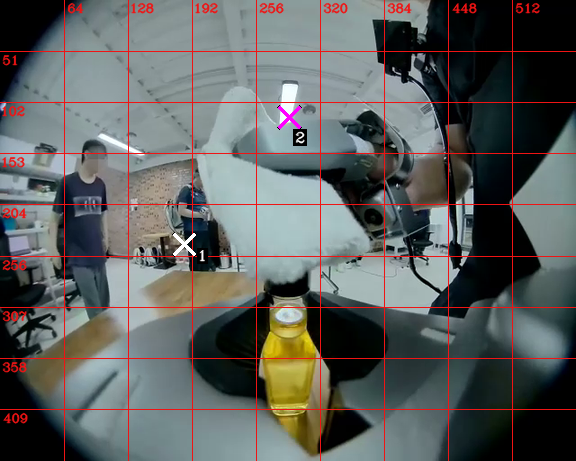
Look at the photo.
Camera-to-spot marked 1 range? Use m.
2.28
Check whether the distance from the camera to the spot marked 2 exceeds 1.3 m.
Yes.
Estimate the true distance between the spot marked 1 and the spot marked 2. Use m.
2.93
